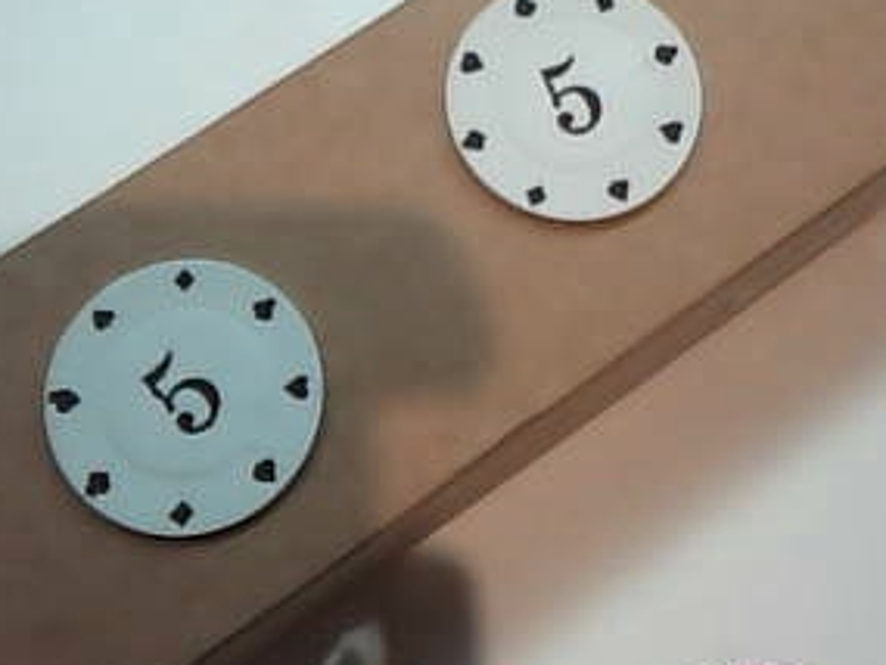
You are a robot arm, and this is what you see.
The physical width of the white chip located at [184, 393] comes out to 1.5 inches.
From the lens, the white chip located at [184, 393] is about 7.8 inches away.
